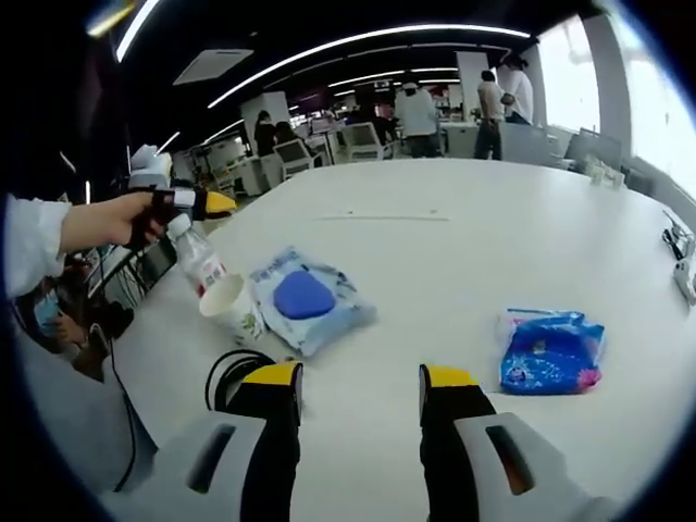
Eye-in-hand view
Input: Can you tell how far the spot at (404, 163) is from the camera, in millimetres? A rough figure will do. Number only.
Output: 871
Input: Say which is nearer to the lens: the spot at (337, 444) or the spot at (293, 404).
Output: spot at (293, 404)
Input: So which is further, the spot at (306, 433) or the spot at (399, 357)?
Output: spot at (399, 357)
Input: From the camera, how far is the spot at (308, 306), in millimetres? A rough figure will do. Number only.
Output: 299
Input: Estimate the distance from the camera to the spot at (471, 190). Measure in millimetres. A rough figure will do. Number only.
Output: 540
